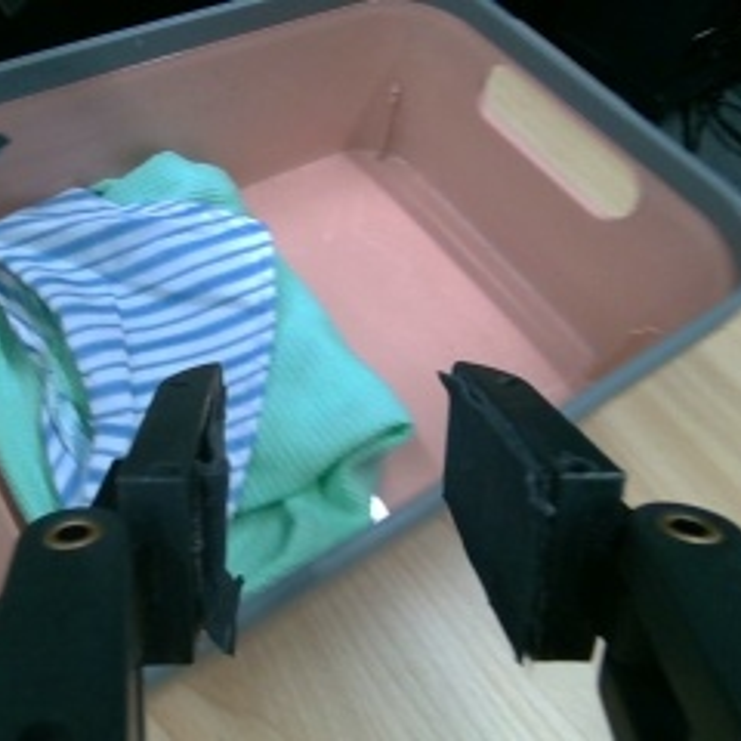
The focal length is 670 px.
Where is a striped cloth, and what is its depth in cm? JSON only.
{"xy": [128, 285], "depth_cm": 25.0}
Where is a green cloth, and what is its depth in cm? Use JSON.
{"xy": [331, 424], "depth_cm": 22.4}
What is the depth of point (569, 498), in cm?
6.9
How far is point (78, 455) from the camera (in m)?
0.222
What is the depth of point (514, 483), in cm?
7.6
